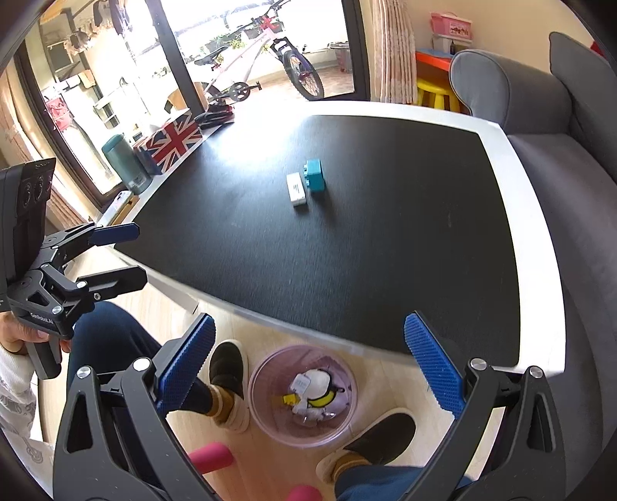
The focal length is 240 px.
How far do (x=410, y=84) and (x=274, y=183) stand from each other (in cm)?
125.8

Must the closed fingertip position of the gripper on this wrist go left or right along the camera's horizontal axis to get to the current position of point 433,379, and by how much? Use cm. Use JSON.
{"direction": "right", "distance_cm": 4.9}

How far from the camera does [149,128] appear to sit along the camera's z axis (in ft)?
1.42

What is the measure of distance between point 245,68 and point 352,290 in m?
1.77

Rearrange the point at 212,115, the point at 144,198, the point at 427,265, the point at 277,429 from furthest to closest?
the point at 212,115
the point at 144,198
the point at 277,429
the point at 427,265

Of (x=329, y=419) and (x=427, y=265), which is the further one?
(x=329, y=419)

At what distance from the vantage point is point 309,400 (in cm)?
51.5

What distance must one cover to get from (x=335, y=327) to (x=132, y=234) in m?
0.23

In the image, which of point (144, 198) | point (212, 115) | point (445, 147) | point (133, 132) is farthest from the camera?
point (133, 132)

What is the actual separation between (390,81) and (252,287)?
138.6 cm

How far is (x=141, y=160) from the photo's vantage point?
1.450 ft

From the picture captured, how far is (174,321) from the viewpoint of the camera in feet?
2.46

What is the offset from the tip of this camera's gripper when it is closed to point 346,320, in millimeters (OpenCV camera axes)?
(34, 29, 81)

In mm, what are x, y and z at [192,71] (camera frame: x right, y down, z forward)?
(-798, -1231, 1141)

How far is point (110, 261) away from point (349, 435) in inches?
55.54

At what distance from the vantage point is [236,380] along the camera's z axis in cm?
55.4

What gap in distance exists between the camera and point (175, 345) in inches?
3.18

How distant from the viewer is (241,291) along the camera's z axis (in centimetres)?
24.9

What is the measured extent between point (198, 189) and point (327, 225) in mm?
262

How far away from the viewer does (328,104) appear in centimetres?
51.2

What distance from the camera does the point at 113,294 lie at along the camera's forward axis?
113mm

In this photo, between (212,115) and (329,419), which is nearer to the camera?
(329,419)

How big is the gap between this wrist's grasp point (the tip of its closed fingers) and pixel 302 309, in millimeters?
98

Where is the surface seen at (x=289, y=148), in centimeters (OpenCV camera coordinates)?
(-3.5, -18.5, 40.5)

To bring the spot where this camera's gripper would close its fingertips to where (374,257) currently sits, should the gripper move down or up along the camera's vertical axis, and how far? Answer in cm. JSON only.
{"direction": "up", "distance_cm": 2.8}

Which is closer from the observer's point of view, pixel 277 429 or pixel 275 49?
pixel 277 429

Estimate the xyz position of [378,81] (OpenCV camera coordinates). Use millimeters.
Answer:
(419, -1011, 1123)
